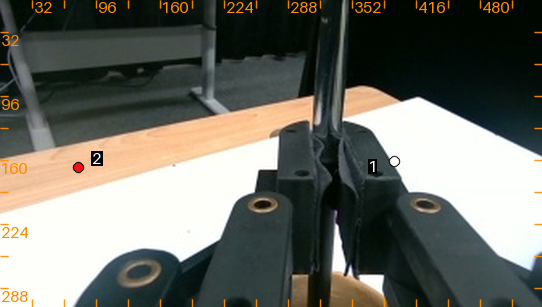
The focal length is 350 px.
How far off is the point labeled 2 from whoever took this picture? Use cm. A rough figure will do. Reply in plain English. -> Relative to the camera, the point labeled 2 sits at a depth of 32 centimeters.
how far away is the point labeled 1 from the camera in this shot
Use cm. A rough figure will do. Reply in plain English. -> The point labeled 1 has a depth from the camera of 37 centimeters.
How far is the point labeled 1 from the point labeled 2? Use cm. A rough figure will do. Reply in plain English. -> The direct distance between the point labeled 1 and the point labeled 2 works out to 31 centimeters.
